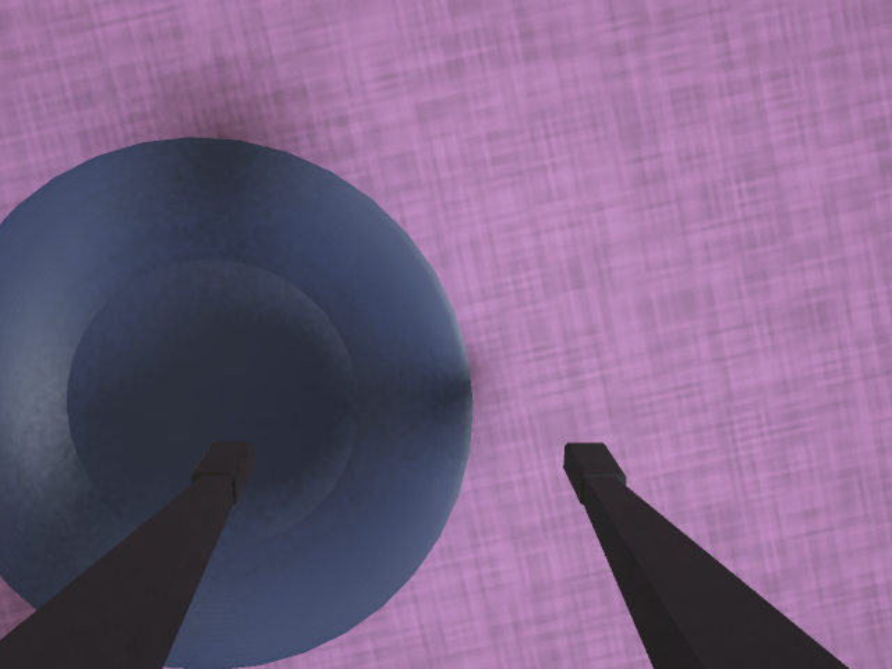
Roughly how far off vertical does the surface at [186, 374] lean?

90°.

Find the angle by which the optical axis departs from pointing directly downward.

6°.

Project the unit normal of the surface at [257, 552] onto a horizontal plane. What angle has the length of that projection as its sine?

23°.

